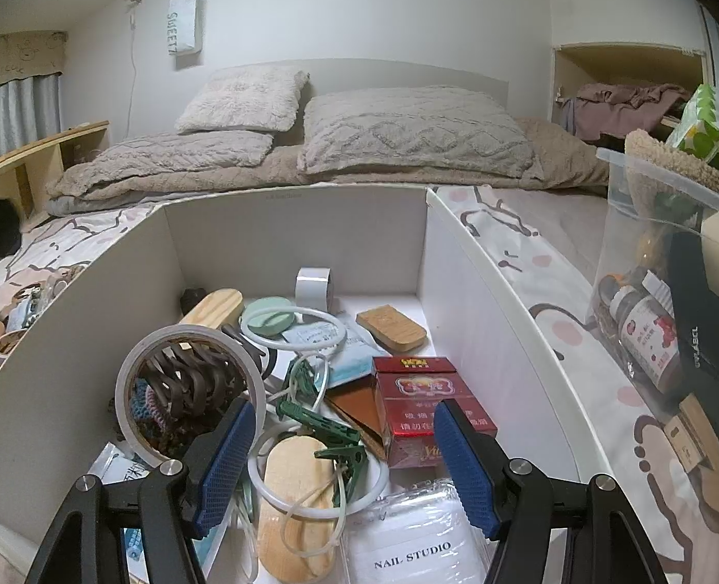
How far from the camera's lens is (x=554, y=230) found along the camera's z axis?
0.52 meters

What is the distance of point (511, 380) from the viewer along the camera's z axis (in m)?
0.13

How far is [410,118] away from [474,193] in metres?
0.32

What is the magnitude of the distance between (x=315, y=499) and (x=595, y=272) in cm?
49.6

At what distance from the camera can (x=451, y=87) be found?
3.131 feet

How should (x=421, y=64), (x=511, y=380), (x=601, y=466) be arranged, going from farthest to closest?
(x=421, y=64) → (x=511, y=380) → (x=601, y=466)

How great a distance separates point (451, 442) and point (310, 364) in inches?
5.80

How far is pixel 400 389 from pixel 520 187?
82.4cm

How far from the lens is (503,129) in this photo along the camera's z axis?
79.8cm

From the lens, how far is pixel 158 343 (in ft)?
0.53

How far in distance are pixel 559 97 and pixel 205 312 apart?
1533 millimetres

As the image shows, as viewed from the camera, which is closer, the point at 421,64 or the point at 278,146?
the point at 278,146

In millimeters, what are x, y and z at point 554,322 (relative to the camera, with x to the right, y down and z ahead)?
(216, 28, 302)

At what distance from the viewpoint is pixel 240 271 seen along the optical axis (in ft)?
1.02

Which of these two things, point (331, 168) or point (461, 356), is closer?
point (461, 356)

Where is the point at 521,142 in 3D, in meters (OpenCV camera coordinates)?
(0.482, -0.456, 0.786)

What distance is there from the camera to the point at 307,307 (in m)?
0.29

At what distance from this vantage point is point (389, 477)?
0.15 metres

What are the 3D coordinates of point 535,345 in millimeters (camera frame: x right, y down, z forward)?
(71, 20, 112)

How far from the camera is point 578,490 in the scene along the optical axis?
0.06 meters

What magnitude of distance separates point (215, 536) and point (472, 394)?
16.1cm

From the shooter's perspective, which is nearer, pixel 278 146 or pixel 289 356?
pixel 289 356

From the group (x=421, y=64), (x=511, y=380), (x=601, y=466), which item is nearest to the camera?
(x=601, y=466)
